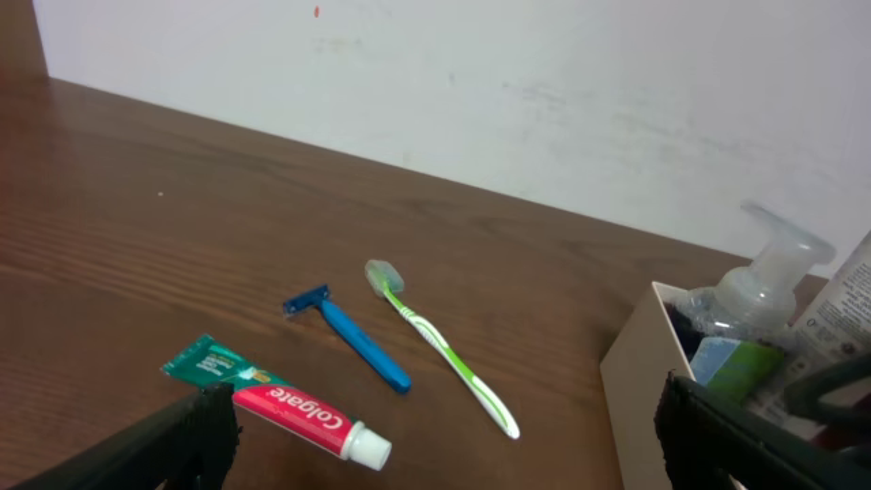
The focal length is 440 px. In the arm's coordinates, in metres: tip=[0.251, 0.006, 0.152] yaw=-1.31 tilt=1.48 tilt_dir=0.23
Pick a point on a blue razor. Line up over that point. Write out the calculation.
Blue razor: pixel (316, 298)
Where the gripper would land: below the image
Offset right in the image: about -0.055 m
Offset up in the image: about 0.207 m
Image right, in the arm's axes = (cos(yaw), sin(yaw)) = (cos(-1.31), sin(-1.31)) = (0.258, -0.966)
Image up, in the arm's axes = (-sin(yaw), cos(yaw)) = (0.966, 0.258)
Move = offset right * image right + offset up * image up = -0.055 * (0.258, -0.966) + 0.207 * (0.966, 0.258) = (0.186, 0.107) m
Target = tip + move = (0.251, 0.006) + (0.186, 0.107) = (0.437, 0.113) m
Length of the move = sqrt(0.186^2 + 0.107^2) = 0.215 m
Lined up already (within 0.02 m)? 0.215 >= 0.02, so no
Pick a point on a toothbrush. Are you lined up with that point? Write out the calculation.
Toothbrush: pixel (385, 279)
Where the gripper would land: below the image
Offset right in the image: about -0.005 m
Offset up in the image: about 0.242 m
Image right, in the arm's axes = (cos(yaw), sin(yaw)) = (cos(-1.31), sin(-1.31)) = (0.258, -0.966)
Image up, in the arm's axes = (-sin(yaw), cos(yaw)) = (0.966, 0.258)
Move = offset right * image right + offset up * image up = -0.005 * (0.258, -0.966) + 0.242 * (0.966, 0.258) = (0.232, 0.067) m
Target = tip + move = (0.251, 0.006) + (0.232, 0.067) = (0.483, 0.073) m
Length of the move = sqrt(0.232^2 + 0.067^2) = 0.241 m
Lined up (within 0.02 m)? 0.241 >= 0.02, so no
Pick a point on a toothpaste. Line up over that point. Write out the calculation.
Toothpaste: pixel (207, 365)
Where the gripper would land: below the image
Offset right in the image: about -0.103 m
Offset up in the image: about 0.127 m
Image right, in the arm's axes = (cos(yaw), sin(yaw)) = (cos(-1.31), sin(-1.31)) = (0.258, -0.966)
Image up, in the arm's axes = (-sin(yaw), cos(yaw)) = (0.966, 0.258)
Move = offset right * image right + offset up * image up = -0.103 * (0.258, -0.966) + 0.127 * (0.966, 0.258) = (0.096, 0.132) m
Target = tip + move = (0.251, 0.006) + (0.096, 0.132) = (0.347, 0.138) m
Length of the move = sqrt(0.096^2 + 0.132^2) = 0.163 m
Lined up already (within 0.02 m)? 0.163 >= 0.02, so no
